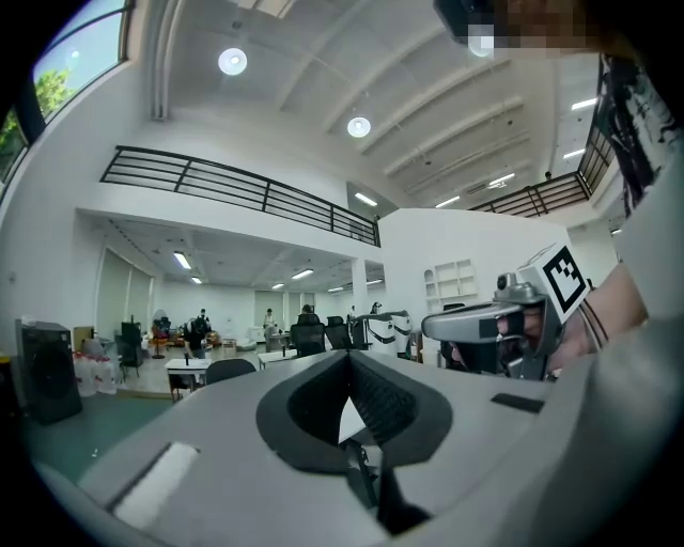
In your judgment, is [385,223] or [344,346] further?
[385,223]

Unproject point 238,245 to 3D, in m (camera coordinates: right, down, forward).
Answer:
(-2.103, -0.534, 2.896)

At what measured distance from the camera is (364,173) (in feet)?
16.156

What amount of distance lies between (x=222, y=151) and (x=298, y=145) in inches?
76.18

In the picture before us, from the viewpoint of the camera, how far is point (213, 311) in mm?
5576

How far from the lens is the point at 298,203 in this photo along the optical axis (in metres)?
3.292

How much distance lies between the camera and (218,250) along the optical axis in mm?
3013

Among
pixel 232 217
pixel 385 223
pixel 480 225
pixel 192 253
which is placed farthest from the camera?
pixel 385 223

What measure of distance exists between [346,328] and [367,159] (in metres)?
5.639

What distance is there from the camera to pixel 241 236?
2.306 meters

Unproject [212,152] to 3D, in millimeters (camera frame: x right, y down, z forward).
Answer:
(-2550, -2325, 2175)

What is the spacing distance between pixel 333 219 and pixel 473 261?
311.3 centimetres

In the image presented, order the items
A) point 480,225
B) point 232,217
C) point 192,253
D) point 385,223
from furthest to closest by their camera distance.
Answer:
point 385,223
point 192,253
point 480,225
point 232,217

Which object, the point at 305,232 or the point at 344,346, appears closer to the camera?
the point at 344,346

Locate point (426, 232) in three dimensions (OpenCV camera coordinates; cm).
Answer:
(185.7, -88.0, 332.2)

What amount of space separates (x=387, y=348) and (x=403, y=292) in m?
1.499

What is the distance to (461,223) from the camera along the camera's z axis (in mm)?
2792

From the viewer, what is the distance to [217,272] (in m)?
4.516

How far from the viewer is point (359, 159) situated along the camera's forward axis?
16.015 feet

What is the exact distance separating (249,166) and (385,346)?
14.169 feet

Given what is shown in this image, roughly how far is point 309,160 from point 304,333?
13.394ft

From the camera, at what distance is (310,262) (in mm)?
4310
